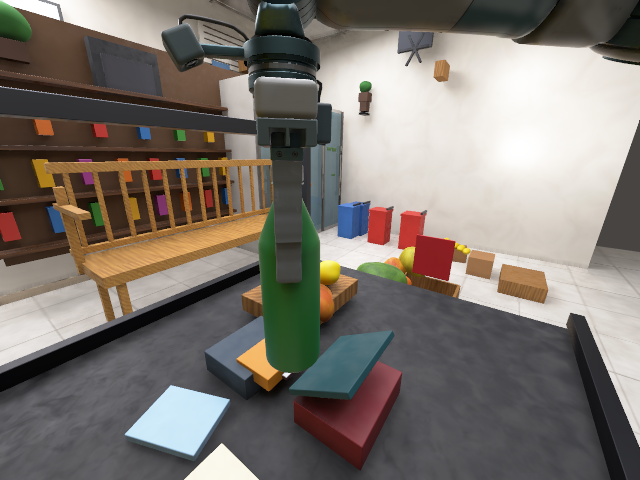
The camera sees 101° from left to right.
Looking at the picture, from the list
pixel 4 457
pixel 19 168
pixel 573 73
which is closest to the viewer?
pixel 4 457

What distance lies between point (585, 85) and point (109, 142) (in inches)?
198.85

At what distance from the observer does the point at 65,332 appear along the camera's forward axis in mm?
2073

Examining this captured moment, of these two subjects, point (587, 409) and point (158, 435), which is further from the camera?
point (587, 409)

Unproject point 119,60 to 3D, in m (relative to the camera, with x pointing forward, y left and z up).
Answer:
(2.417, 1.826, 1.635)

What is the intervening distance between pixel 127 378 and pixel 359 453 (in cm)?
48.6

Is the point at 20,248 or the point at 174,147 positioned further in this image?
the point at 174,147

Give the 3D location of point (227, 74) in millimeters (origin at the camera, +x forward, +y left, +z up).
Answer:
(3390, 1181, 2114)

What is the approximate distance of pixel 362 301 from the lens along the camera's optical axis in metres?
0.845

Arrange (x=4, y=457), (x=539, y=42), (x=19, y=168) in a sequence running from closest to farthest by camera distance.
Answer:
(x=539, y=42) < (x=4, y=457) < (x=19, y=168)

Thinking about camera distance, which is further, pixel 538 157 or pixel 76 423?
pixel 538 157

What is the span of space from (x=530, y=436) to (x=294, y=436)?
394 millimetres

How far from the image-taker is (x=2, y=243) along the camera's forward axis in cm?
211.2

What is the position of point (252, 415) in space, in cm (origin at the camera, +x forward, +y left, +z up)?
(47.5, 12.1, -31.4)

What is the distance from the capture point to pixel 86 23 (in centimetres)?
255.3

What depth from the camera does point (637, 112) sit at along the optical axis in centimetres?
279.1

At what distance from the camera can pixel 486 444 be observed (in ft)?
1.414

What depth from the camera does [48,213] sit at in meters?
2.249

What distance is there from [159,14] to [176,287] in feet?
10.128

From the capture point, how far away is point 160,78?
279.1 cm

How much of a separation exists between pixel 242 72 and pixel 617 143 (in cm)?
469.4

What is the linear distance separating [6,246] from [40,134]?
3.082ft

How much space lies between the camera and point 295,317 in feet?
0.959
